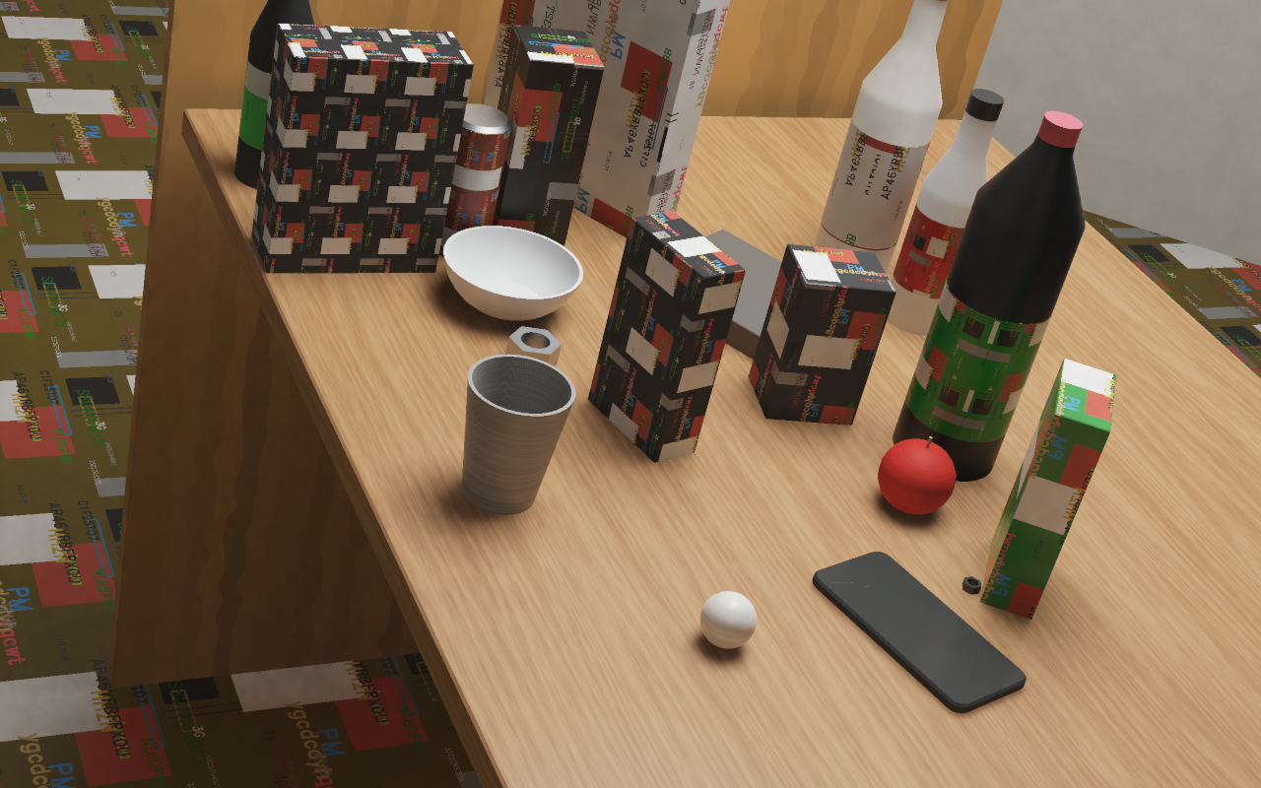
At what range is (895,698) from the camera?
1350 millimetres

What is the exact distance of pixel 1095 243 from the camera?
2.052 metres

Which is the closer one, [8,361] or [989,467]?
[989,467]

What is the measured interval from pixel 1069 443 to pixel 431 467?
1.543ft

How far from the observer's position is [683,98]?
69.19 inches

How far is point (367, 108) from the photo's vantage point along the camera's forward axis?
1.587 metres

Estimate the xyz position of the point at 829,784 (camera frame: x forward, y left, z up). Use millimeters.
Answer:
(1263, -129, -254)

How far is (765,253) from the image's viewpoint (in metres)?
1.816

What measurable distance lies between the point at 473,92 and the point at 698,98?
332mm

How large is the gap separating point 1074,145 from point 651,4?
0.438 metres

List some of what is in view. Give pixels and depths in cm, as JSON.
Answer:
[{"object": "box", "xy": [546, 127], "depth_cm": 168.3}, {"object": "nut", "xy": [534, 345], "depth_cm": 162.4}]

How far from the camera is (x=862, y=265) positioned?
5.234 ft

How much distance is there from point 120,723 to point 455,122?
0.984 metres

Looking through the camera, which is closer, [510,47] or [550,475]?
[550,475]

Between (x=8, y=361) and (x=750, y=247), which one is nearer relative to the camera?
(x=750, y=247)

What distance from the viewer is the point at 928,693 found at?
1.362m

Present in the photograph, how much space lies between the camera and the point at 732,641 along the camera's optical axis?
1.337 m

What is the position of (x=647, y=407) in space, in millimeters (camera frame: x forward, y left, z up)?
(1522, -14, -10)
